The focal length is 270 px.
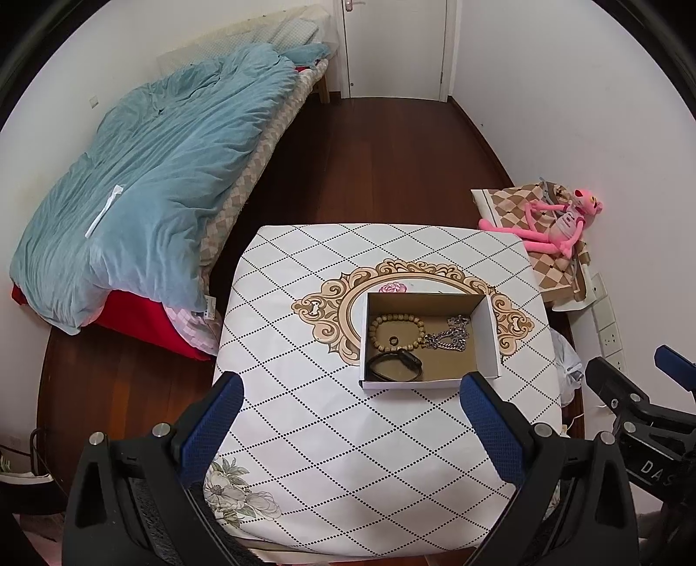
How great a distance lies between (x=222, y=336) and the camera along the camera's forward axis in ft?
1.346

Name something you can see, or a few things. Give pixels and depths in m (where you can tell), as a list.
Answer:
- open cardboard box (485, 335): 0.337 m
- heaped silver chain (450, 334)
- wooden bead bracelet (395, 331)
- black wristband (394, 366): 0.369 m

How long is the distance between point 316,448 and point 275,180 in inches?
52.32

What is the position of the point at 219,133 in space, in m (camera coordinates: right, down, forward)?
(-0.347, -0.431, 0.553)

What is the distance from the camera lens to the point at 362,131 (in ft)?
4.978

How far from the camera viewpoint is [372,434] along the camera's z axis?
327mm

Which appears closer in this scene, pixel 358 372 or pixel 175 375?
pixel 358 372

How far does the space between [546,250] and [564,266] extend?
0.316 ft

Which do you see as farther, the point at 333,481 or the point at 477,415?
the point at 333,481

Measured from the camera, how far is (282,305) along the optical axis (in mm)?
429

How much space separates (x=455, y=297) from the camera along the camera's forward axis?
13.76 inches

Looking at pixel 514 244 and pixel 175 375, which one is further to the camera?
pixel 175 375

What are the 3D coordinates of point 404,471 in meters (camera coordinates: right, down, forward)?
(0.074, 0.237, 0.298)

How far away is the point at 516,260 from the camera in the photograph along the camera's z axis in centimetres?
44.7

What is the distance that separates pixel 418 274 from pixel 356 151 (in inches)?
49.09

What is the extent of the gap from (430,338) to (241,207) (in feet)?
1.822

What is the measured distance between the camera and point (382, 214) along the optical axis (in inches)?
44.38

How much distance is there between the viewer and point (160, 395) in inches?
30.09
